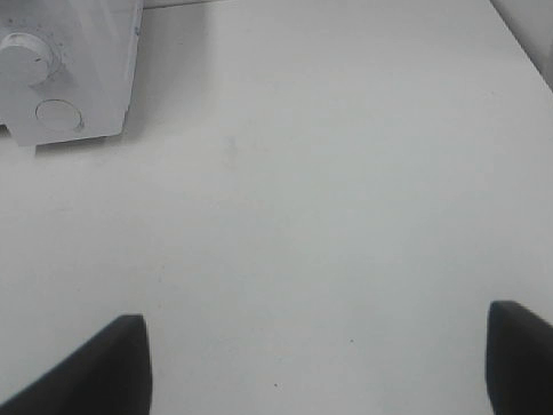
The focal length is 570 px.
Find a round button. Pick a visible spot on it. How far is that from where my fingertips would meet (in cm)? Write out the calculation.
Where the fingertips would meet: at (334, 389), depth: about 11.6 cm
Round button: at (25, 57), depth: about 42.7 cm
Ahead = object depth - fingertip depth = 42.7 - 11.6 = 31.1 cm
Right of the fingertips: about -21.6 cm
Down from the fingertips: about -14.2 cm
Straight-line distance = sqrt(ahead^2 + right^2 + down^2) = sqrt(31.1^2 + (-21.6)^2 + (-14.2)^2) = 40.4 cm
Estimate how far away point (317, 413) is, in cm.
34.9
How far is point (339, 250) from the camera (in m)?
0.43
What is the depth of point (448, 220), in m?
0.44
